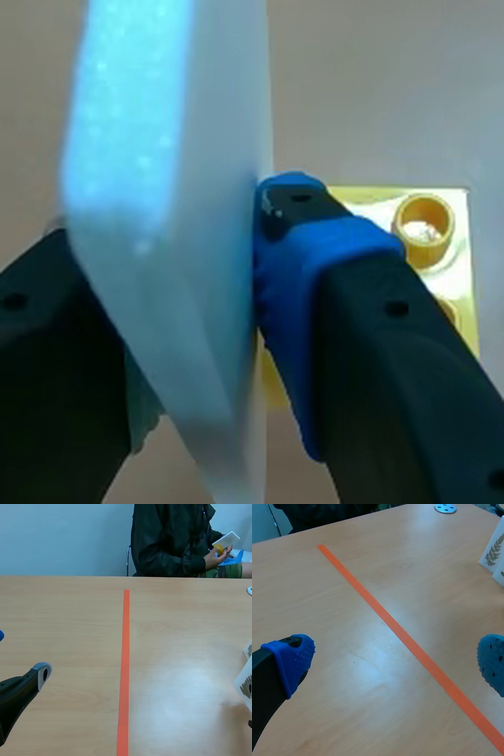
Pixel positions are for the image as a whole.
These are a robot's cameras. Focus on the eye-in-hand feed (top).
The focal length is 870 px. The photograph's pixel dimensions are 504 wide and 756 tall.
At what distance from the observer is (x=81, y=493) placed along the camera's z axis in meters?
0.10

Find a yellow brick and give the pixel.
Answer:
[431,245]

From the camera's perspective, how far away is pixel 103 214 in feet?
0.19

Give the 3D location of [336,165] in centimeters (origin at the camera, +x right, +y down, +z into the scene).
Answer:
(2.1, -2.1, 20.8)

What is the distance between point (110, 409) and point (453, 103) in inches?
5.23

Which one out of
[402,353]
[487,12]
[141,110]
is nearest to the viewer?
[141,110]

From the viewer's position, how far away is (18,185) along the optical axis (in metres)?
0.22

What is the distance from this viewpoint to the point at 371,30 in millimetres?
220

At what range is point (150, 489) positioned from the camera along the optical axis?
189 millimetres

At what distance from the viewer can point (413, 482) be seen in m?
0.07

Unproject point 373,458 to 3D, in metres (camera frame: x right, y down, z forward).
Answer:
(0.012, 0.019, 0.083)

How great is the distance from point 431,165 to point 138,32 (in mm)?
153

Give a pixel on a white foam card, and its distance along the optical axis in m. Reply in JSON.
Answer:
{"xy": [176, 41], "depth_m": 0.061}

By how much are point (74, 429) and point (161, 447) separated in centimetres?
9.5

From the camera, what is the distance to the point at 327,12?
22.4 cm

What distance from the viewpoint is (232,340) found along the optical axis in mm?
95

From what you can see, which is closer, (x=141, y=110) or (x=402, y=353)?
(x=141, y=110)

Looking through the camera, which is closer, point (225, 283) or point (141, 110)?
point (141, 110)

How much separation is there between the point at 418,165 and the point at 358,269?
0.370ft
